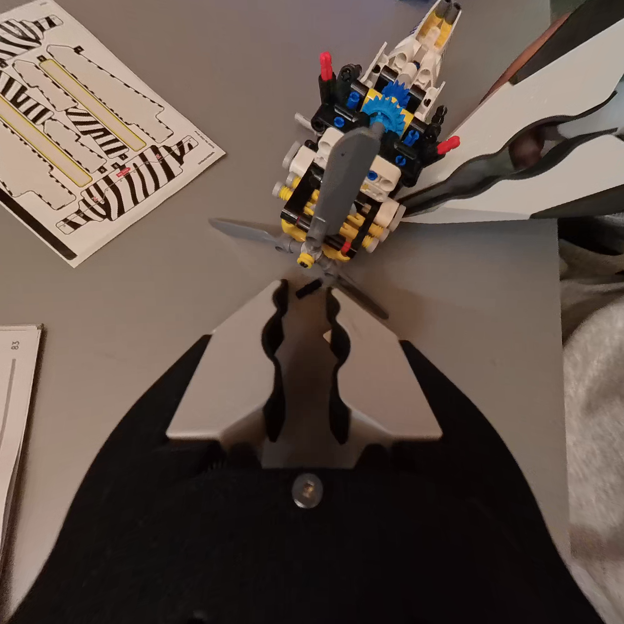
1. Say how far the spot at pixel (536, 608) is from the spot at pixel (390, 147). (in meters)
0.143 m
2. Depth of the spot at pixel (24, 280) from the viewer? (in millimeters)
125 mm
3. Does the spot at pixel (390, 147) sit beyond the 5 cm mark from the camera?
yes
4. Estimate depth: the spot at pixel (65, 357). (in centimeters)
12.2 cm
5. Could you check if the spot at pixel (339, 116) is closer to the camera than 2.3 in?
no
